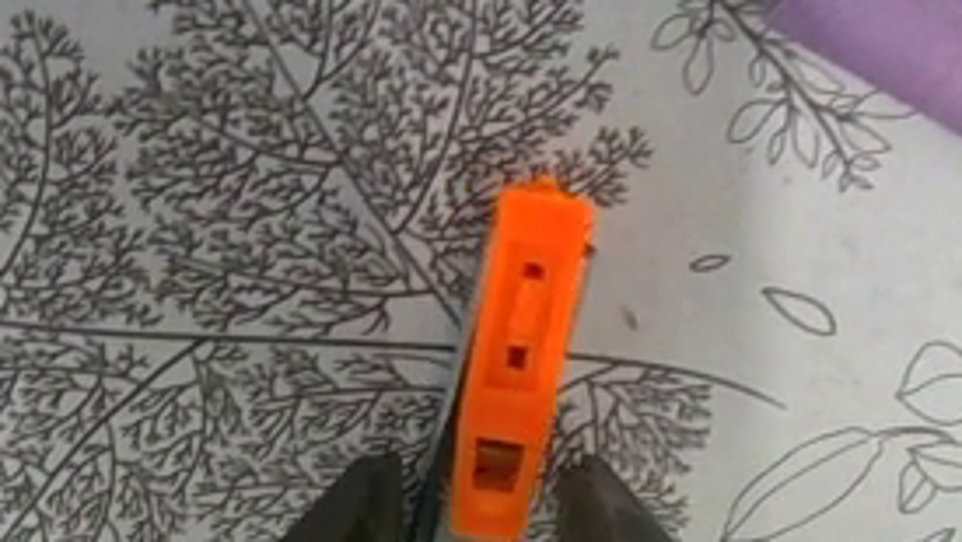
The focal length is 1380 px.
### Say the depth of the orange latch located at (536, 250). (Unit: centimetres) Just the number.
13.6

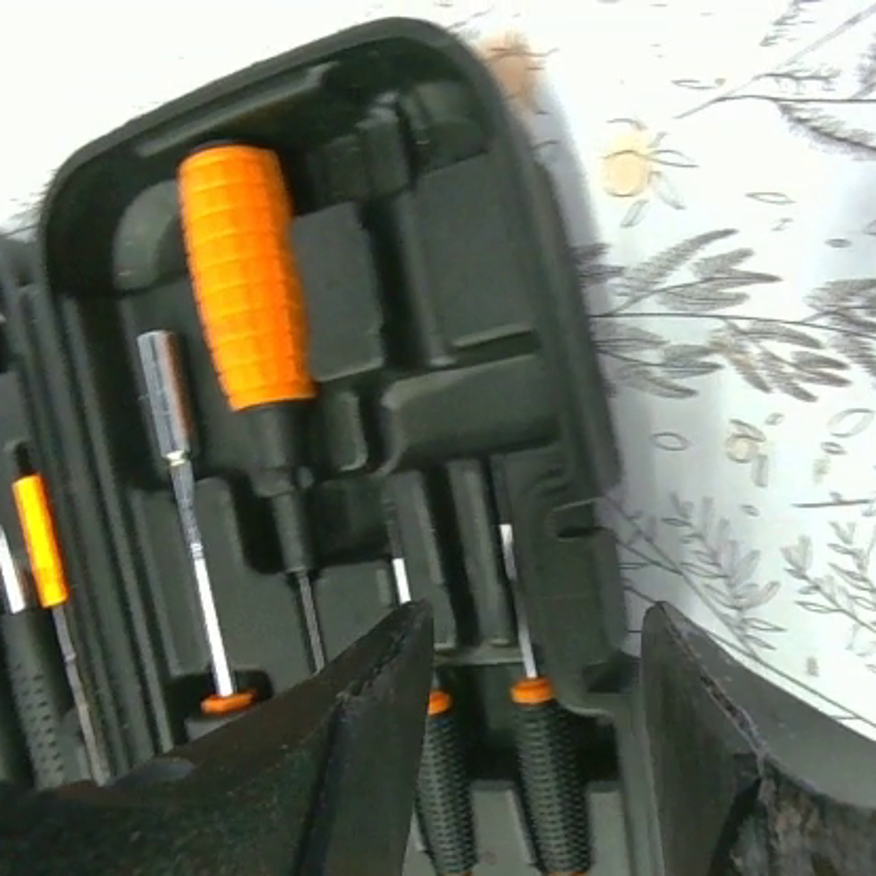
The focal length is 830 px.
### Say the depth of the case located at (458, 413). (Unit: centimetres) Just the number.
18.8

